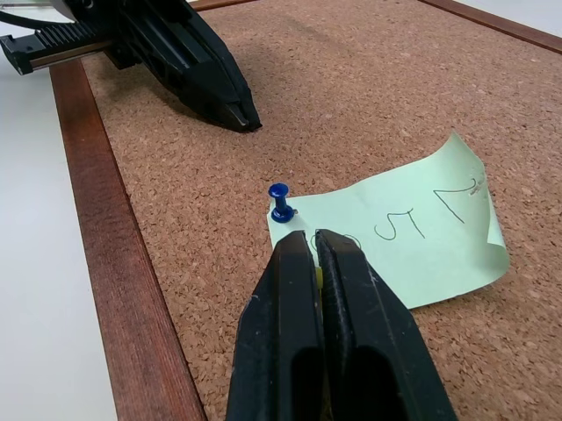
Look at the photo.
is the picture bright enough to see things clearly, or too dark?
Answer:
bright enough, evenly lit
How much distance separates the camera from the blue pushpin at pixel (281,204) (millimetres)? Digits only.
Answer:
117
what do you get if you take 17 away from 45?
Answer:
it's 28
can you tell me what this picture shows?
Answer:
black robot grippers over a wood-framed cork board, where a pale green note with handwriting is held by a blue pushpin.
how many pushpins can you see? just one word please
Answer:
one
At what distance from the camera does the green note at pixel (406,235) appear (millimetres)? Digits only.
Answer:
114
